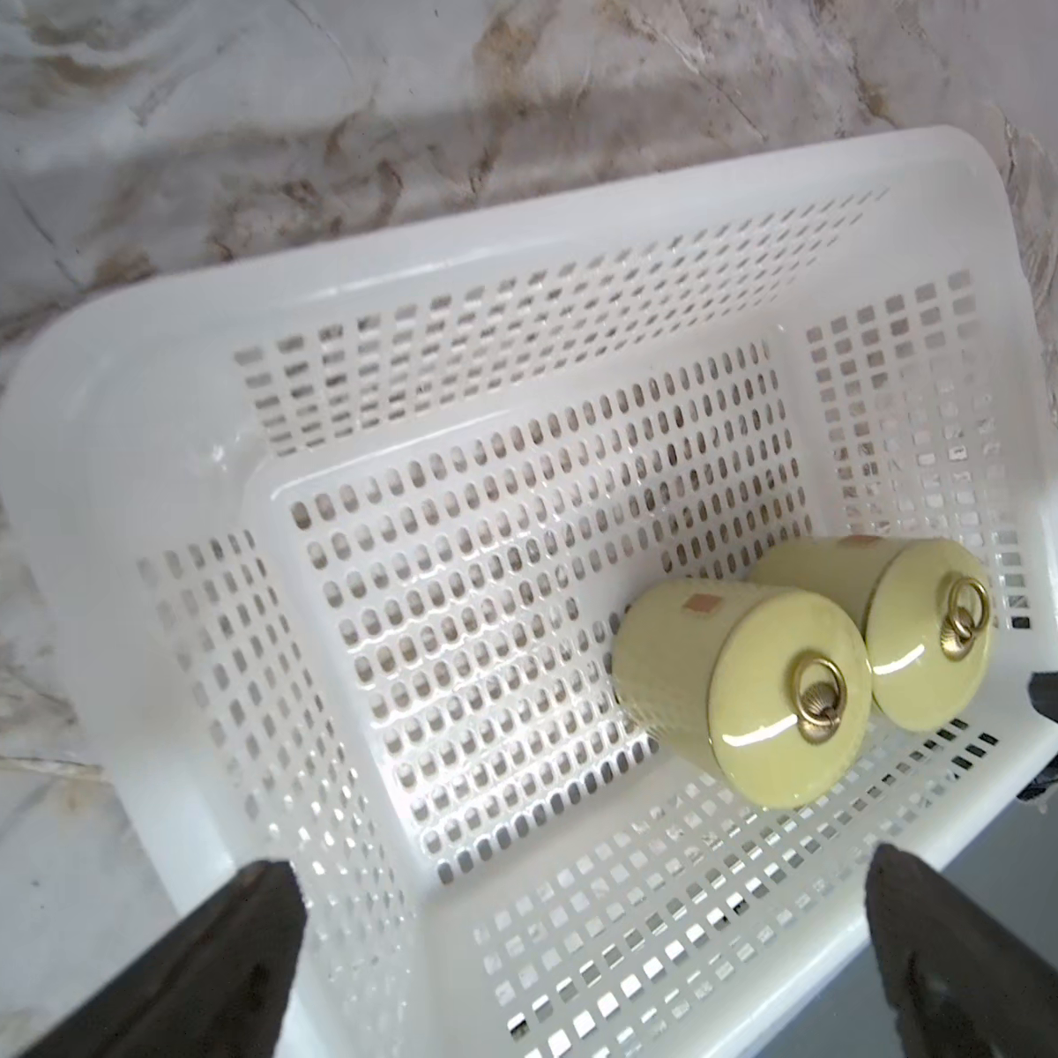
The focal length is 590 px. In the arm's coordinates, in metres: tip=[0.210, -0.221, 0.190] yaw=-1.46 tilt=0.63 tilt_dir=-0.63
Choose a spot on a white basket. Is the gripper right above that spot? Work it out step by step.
White basket: pixel (361, 465)
Where the gripper would land: (404, 671)
Gap right in the image: about -0.016 m
Gap up in the image: about 0.080 m
Image right, in the arm's axes = (cos(yaw), sin(yaw)) = (cos(-1.46), sin(-1.46)) = (0.111, -0.994)
Image up, in the arm's axes = (-sin(yaw), cos(yaw)) = (0.994, 0.111)
Move = gap right * image right + gap up * image up = -0.016 * (0.111, -0.994) + 0.080 * (0.994, 0.111) = (0.078, 0.025) m
New position = tip + move = (0.210, -0.221) + (0.078, 0.025) = (0.288, -0.196) m
Length of the move = sqrt(0.078^2 + 0.025^2) = 0.082 m
Lined up (within 0.02 m)? 0.082 >= 0.02, so no
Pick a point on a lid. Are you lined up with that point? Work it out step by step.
Lid: pixel (932, 607)
Where the gripper would land: (404, 671)
Gap right in the image: about 0.201 m
Gap up in the image: about 0.024 m
Image right, in the arm's axes = (cos(yaw), sin(yaw)) = (cos(-1.46), sin(-1.46)) = (0.111, -0.994)
Image up, in the arm's axes = (-sin(yaw), cos(yaw)) = (0.994, 0.111)
Move = gap right * image right + gap up * image up = 0.201 * (0.111, -0.994) + 0.024 * (0.994, 0.111) = (0.046, -0.197) m
New position = tip + move = (0.210, -0.221) + (0.046, -0.197) = (0.256, -0.418) m
Length of the move = sqrt(0.046^2 + (-0.197)^2) = 0.202 m
Lined up (within 0.02 m)? 0.202 >= 0.02, so no
